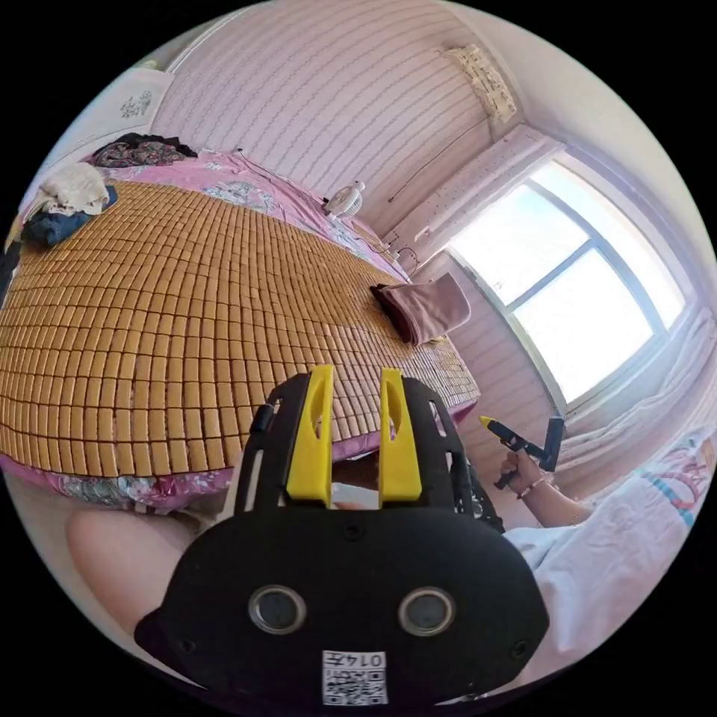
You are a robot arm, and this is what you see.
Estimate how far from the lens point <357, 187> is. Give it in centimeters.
115.3cm
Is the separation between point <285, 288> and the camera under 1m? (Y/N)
Y
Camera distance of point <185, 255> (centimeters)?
35.7cm
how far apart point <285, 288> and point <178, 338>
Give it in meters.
0.332m
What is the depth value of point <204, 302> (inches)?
13.6in
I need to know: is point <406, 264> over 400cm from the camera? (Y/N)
N
